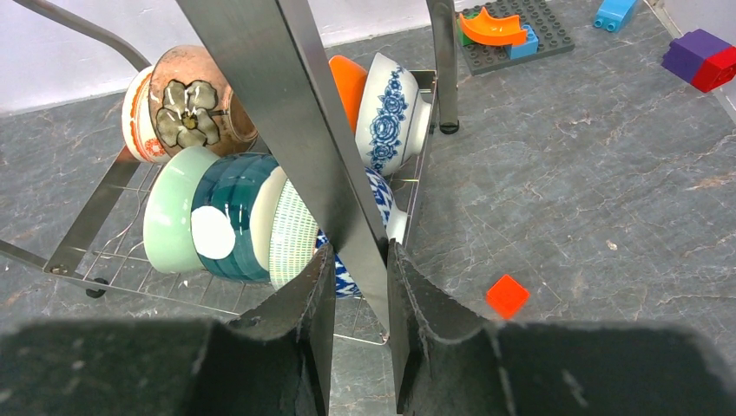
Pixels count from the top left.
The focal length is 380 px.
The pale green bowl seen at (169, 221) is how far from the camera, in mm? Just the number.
282
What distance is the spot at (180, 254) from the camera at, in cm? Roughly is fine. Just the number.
29
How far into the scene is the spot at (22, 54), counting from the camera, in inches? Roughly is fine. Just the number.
24
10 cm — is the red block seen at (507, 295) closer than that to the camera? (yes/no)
No.
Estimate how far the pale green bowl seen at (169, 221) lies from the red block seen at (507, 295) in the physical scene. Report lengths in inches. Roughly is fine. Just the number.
11
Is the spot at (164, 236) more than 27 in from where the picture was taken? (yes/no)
No.
